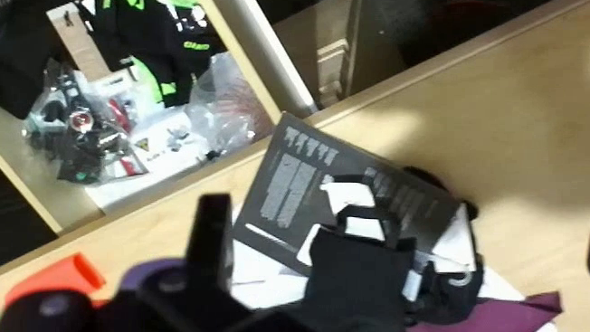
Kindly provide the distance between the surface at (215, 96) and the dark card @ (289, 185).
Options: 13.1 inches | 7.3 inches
7.3 inches
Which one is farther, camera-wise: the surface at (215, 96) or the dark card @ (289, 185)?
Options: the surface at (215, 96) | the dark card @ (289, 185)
the surface at (215, 96)
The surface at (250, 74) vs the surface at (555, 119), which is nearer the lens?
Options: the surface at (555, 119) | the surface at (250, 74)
the surface at (555, 119)
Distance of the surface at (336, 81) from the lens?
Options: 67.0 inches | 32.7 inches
32.7 inches
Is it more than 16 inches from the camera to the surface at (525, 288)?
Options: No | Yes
Yes
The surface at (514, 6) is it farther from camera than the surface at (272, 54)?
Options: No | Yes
Yes
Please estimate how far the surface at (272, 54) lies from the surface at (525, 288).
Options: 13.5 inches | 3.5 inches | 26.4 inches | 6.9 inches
13.5 inches
